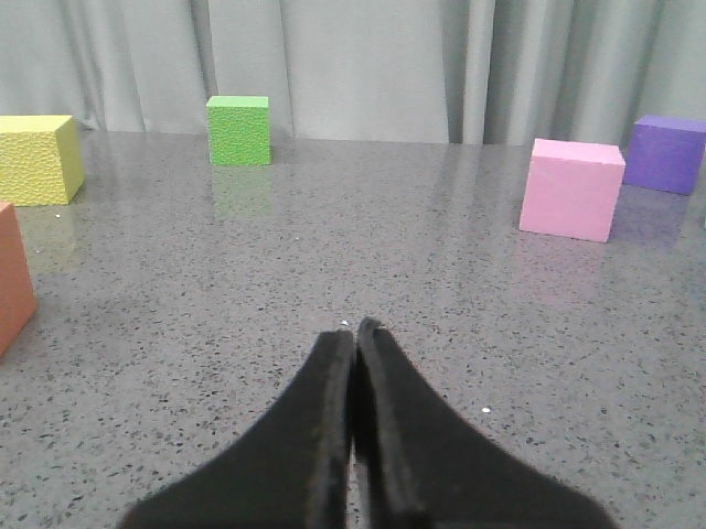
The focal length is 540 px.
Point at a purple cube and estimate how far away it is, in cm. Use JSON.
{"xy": [667, 152], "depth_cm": 50.8}
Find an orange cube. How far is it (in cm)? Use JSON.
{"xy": [12, 277], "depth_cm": 26.7}
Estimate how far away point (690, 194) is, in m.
0.51
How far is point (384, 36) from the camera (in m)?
0.64
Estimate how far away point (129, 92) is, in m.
0.67
